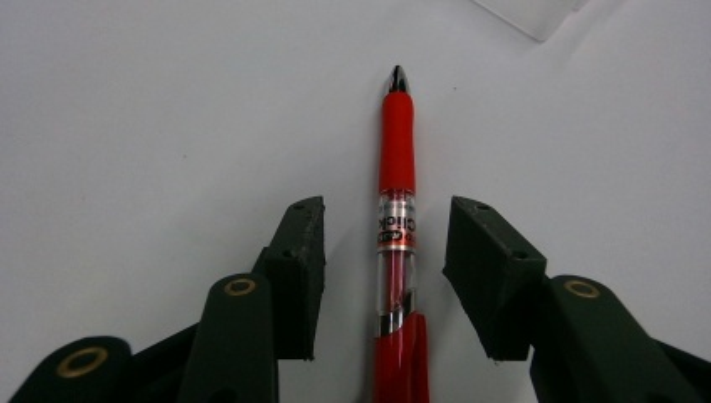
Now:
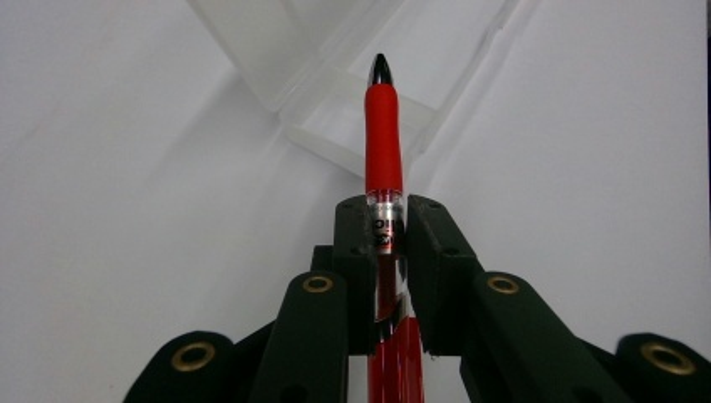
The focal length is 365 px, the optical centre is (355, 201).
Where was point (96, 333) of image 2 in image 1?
[172, 102]
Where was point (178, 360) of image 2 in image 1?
on the gripper
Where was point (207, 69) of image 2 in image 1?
out of view
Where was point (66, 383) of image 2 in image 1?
[132, 141]
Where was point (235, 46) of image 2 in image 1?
out of view
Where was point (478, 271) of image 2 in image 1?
on the gripper
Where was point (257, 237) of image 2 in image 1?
[371, 51]
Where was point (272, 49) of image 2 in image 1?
out of view
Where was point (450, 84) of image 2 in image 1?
out of view
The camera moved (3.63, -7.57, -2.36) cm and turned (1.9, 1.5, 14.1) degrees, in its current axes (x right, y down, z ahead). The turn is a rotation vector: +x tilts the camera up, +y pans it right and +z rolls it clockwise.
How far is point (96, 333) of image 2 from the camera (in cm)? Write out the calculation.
Match in image 1: (172, 102)
Lens distortion: small
Without the rotation = (172, 102) rotated by (-1.9, -1.5, -14.1) degrees = (144, 162)
Parallax in y = 162 - 333 = -171 px
Pixels from centre = 162 - 201 = -39 px
Depth = (focal length · move down - pixels from centre · move ahead) / parallax = (365 · (-7.57) - (-39) · (-2.36)) / (-171) = (-2763.05 - 92.04) / (-171) = -2855.09 / (-171) = 16.7 cm
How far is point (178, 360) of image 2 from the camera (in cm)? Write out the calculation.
Match in image 1: it moves with the camera, so can't triangulate
Depth ≈ 5.6 cm
